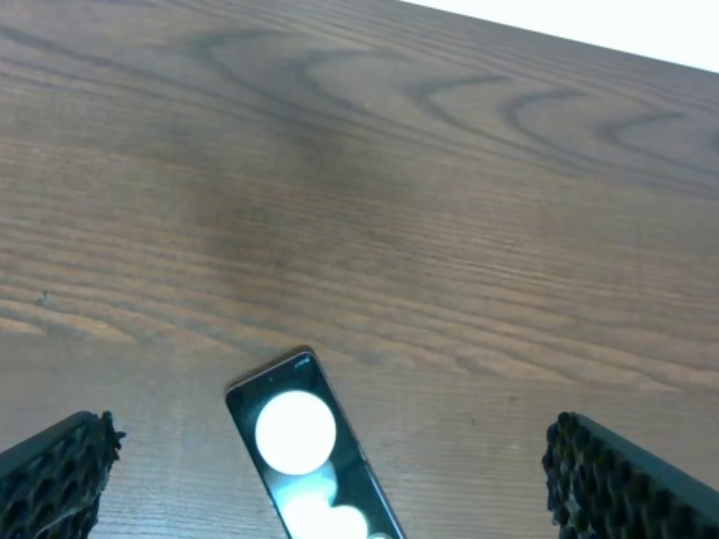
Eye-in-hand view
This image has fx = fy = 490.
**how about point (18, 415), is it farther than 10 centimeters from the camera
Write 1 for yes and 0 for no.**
1

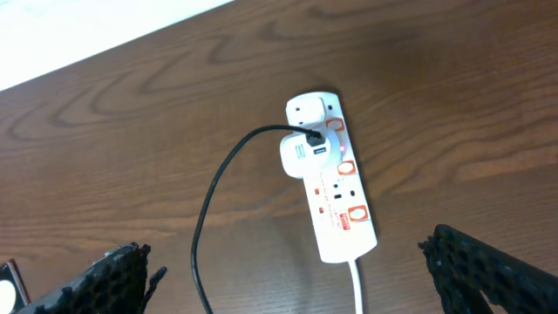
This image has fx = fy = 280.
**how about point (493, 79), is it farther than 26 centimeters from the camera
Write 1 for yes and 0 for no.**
1

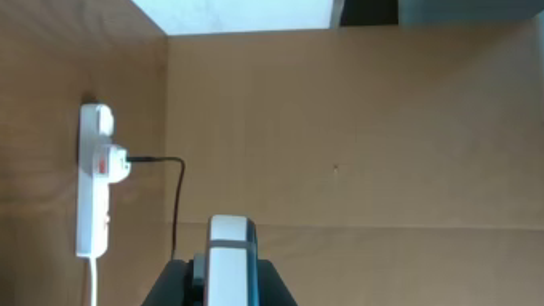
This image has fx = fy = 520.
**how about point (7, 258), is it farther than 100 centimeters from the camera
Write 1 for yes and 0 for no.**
0

